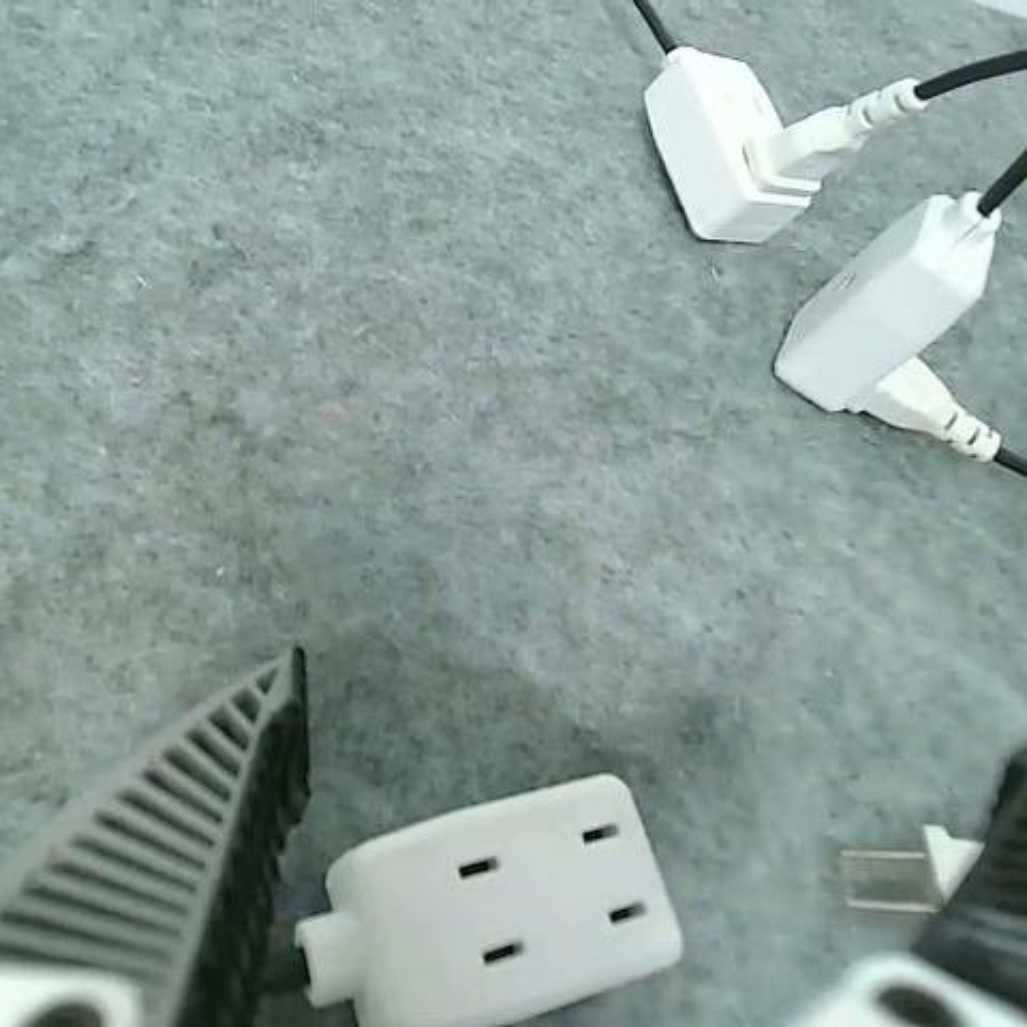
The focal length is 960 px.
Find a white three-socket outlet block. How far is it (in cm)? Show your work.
Location: (486, 897)
Edge pixels: (309, 975), (652, 860)
Apparent size = √((652 − 309)² + (975 − 860)²) = 362 px
True size ≈ 5.6 cm
Depth = focal length × true size / apparent size = 960 × 5.6 / 362 = 14.9 cm
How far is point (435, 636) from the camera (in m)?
0.181
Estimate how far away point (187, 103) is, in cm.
22.8
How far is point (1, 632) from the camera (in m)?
0.155
